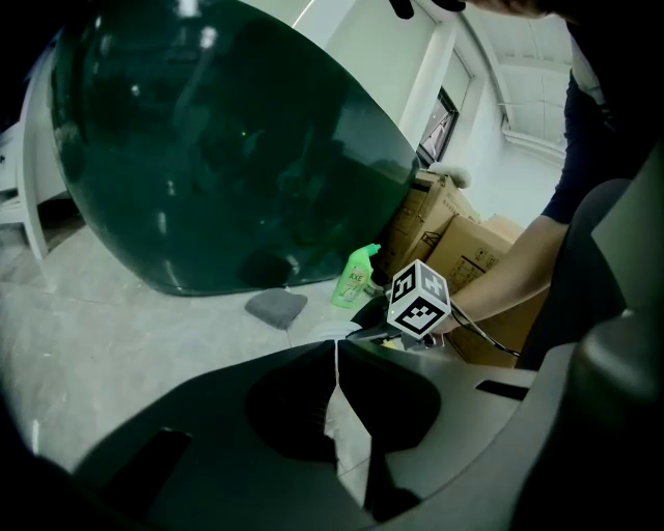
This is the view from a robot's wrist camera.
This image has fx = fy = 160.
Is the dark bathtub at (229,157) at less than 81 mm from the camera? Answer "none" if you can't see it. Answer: no
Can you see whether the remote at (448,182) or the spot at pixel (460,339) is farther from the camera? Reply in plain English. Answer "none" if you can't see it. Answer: none
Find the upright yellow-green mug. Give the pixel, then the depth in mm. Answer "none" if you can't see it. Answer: none
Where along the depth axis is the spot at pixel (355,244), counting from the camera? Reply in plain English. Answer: The photo places the spot at pixel (355,244) at a depth of 544 mm.
